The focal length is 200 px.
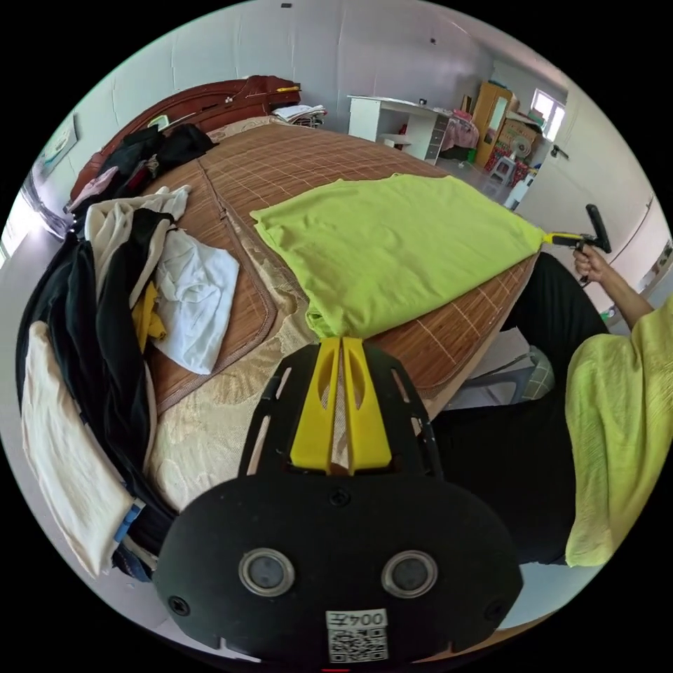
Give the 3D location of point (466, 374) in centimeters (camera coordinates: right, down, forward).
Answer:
(16.2, 4.0, 21.7)

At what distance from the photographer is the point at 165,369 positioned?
229mm

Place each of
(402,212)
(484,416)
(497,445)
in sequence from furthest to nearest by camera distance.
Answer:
(402,212), (484,416), (497,445)

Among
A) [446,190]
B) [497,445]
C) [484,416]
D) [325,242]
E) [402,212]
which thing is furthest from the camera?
[446,190]

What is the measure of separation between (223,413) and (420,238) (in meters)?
0.400

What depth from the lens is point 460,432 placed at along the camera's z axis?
0.695ft

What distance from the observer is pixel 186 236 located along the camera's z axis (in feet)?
0.994

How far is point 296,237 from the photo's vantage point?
31.3 centimetres

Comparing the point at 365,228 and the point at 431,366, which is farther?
the point at 365,228

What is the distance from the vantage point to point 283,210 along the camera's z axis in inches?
13.64

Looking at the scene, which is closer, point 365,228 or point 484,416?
point 484,416

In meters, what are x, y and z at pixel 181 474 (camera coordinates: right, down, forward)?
(-0.177, 0.150, 0.152)

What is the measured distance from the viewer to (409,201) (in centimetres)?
37.9

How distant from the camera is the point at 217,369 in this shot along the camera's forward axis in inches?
8.72

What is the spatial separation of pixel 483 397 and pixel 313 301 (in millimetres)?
732

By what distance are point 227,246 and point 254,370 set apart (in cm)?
27.6

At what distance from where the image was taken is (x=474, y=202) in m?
0.408

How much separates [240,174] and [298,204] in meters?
0.398

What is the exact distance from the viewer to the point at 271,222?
0.332 m

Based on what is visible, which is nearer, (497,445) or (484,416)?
(497,445)

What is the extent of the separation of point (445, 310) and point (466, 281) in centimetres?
7.6

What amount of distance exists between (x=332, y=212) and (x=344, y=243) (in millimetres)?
112

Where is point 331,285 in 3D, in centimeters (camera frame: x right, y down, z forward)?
(-0.7, -7.3, 24.9)
